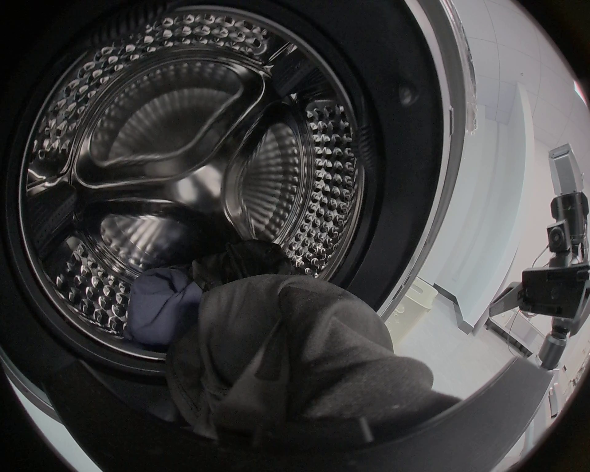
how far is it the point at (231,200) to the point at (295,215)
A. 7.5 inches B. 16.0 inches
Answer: A. 7.5 inches
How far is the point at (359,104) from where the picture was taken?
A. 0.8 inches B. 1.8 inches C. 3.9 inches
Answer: C. 3.9 inches
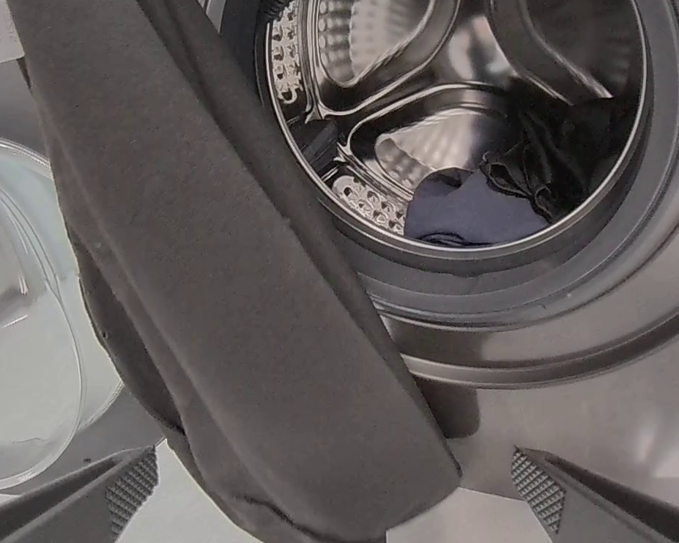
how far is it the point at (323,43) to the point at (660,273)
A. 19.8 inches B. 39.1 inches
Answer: A. 19.8 inches
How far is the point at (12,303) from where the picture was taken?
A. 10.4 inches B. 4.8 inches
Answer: A. 10.4 inches
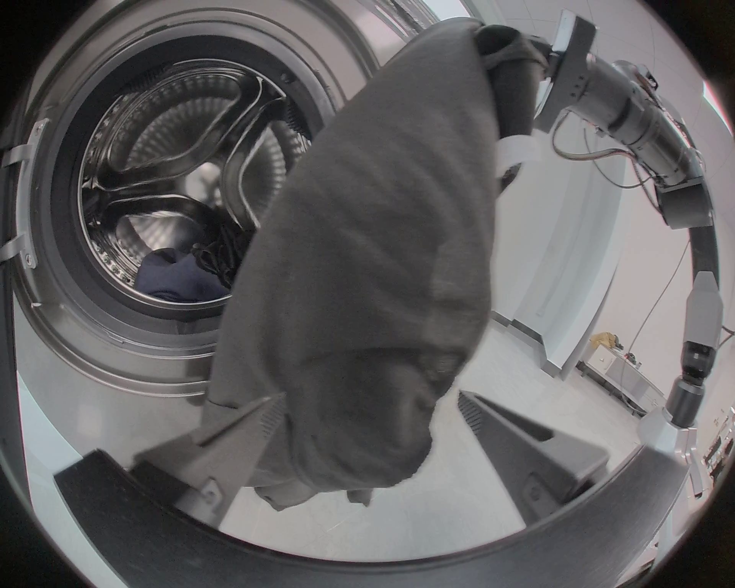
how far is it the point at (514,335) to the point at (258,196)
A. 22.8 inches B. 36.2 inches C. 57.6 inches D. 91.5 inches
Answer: D. 91.5 inches
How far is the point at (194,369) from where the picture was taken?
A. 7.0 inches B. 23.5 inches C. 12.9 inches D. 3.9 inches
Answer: A. 7.0 inches
